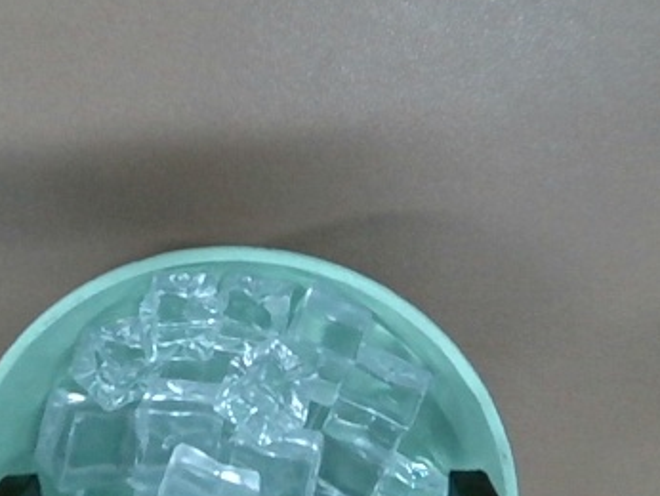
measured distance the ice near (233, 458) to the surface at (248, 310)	2 inches.
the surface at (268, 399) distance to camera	8 inches.
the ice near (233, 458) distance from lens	8 inches.
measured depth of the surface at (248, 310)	8 inches.
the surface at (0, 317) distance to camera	9 inches.
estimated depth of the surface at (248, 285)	7 inches.
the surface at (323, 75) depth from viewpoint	8 inches.
